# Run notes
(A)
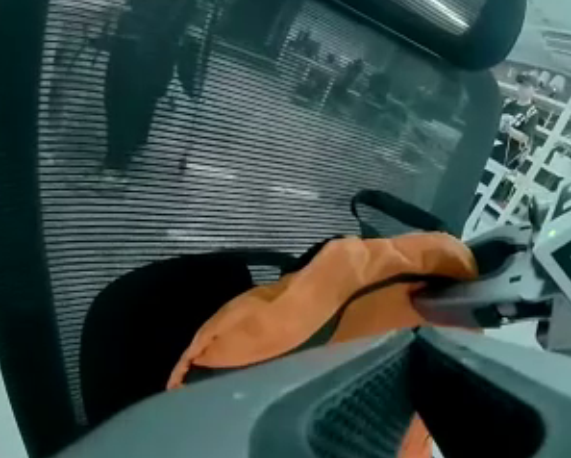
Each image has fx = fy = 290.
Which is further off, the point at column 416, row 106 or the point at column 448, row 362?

The point at column 416, row 106

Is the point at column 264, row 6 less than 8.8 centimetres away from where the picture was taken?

No

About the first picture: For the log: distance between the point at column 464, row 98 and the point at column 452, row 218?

Approximately 16.1 centimetres

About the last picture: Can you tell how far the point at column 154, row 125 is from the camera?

Approximately 23.6 centimetres

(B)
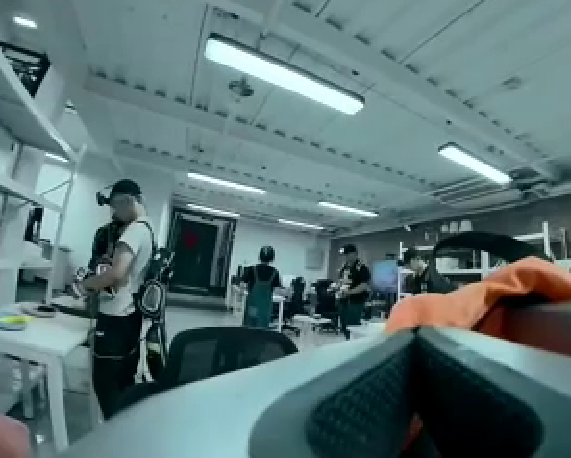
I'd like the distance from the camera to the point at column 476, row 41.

Approximately 146.3 centimetres

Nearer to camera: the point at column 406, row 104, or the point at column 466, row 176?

The point at column 406, row 104

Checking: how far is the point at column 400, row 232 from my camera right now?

Approximately 436.6 centimetres

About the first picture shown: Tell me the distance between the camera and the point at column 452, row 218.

Approximately 33.6 centimetres

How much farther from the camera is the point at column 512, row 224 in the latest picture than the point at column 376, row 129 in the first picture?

323.2 centimetres

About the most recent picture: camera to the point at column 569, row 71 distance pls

Approximately 130.2 centimetres

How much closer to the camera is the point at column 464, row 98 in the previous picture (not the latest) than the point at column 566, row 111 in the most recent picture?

141.8 centimetres

